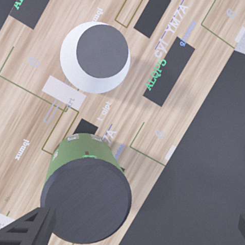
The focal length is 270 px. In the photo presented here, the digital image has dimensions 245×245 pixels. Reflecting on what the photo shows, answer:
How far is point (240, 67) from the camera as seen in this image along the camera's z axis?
1.111 feet

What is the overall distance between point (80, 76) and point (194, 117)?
200 mm

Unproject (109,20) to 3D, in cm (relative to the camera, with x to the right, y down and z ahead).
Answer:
(-1.5, -11.5, 29.8)

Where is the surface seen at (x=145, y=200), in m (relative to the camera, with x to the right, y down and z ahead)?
(0.029, 0.100, 0.343)

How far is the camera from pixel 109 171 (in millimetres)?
210

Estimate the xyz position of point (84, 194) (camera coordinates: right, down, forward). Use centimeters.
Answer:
(-3.0, 5.6, 20.9)

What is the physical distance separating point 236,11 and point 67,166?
27.5 cm

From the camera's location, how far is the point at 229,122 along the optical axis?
1.141 feet

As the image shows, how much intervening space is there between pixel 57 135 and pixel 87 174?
114 millimetres

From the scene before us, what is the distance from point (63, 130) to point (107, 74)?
169 millimetres

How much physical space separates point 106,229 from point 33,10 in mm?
231

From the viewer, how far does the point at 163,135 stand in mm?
331

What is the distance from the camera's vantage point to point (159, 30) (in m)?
0.31

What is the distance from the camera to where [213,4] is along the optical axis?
31.7 centimetres

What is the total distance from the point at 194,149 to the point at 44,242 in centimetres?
28.9

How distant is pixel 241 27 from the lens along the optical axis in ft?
1.07

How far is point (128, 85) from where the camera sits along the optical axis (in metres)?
0.31

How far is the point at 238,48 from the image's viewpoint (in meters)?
1.02
